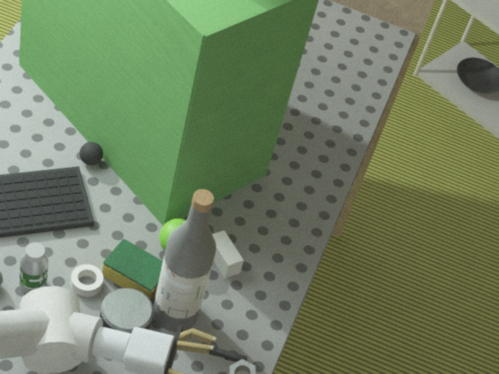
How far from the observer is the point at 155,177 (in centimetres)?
189.9

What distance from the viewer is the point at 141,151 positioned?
1900mm

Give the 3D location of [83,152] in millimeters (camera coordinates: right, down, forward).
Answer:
(-297, -62, 1982)

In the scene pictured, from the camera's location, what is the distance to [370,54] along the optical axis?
2352 mm

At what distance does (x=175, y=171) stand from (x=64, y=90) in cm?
32.8

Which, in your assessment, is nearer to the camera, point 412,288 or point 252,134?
point 252,134

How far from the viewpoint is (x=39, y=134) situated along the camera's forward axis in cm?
203.5

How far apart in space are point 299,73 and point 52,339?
880 millimetres

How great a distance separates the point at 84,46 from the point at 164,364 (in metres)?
0.591

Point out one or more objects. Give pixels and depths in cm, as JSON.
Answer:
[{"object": "sponge", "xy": [133, 268], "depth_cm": 183.2}]

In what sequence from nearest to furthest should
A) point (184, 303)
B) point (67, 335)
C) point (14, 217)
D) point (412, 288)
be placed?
point (67, 335), point (184, 303), point (14, 217), point (412, 288)

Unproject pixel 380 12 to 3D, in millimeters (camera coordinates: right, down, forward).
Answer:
(284, -381, 2419)

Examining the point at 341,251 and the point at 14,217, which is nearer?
the point at 14,217

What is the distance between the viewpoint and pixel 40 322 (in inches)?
64.28

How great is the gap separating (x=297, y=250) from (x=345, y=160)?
0.254m

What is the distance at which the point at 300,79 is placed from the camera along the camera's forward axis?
2262 millimetres

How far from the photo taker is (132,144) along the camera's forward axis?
1.914m

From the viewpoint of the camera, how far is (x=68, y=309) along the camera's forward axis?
1.674 metres
